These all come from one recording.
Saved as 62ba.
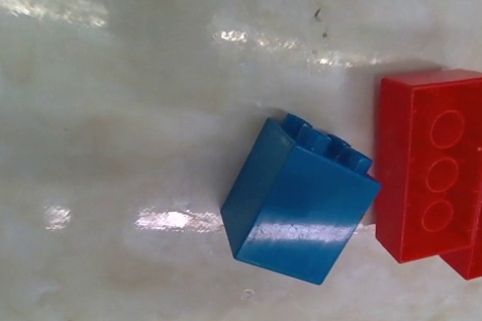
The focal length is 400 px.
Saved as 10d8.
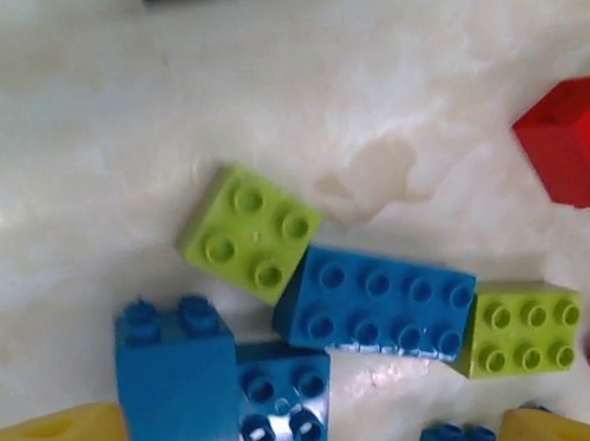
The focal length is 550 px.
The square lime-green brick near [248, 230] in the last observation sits 158 millimeters from the camera.
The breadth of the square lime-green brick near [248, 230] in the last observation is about 34 millimeters.
